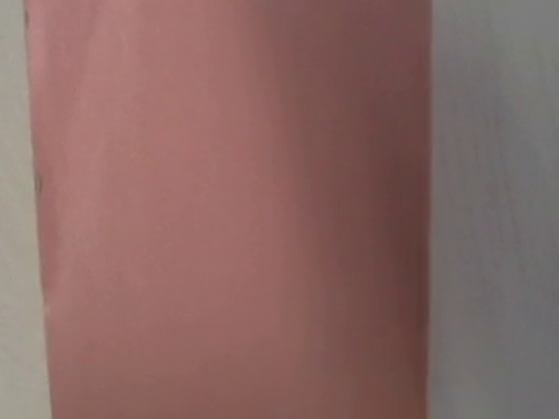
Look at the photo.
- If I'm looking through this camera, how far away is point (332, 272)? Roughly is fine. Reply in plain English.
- The camera is separated from point (332, 272) by 7 centimeters.
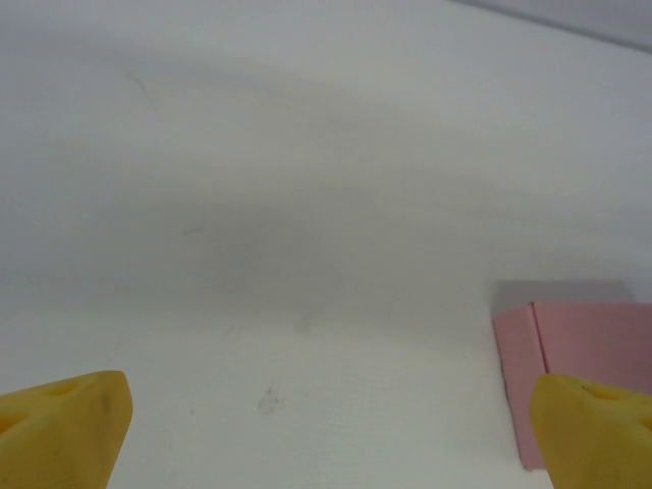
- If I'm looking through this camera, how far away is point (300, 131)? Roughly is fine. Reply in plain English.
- The camera is separated from point (300, 131) by 33 centimeters.
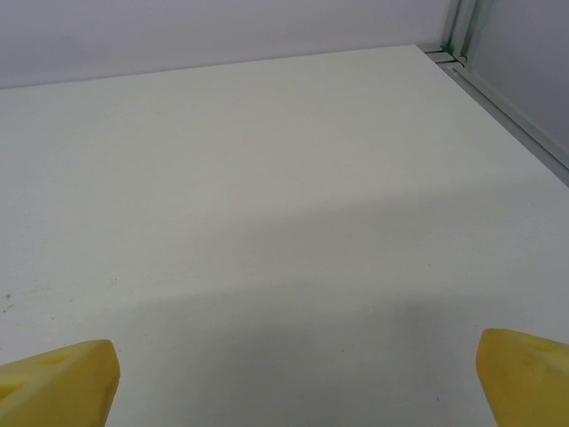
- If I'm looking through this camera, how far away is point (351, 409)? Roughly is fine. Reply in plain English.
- The camera is separated from point (351, 409) by 15 centimeters.
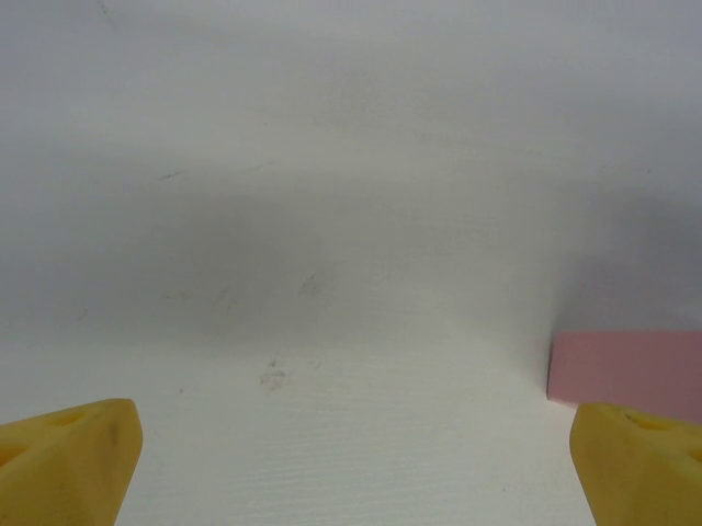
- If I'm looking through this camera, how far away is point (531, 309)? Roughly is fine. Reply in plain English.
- The camera is separated from point (531, 309) by 27 centimeters.
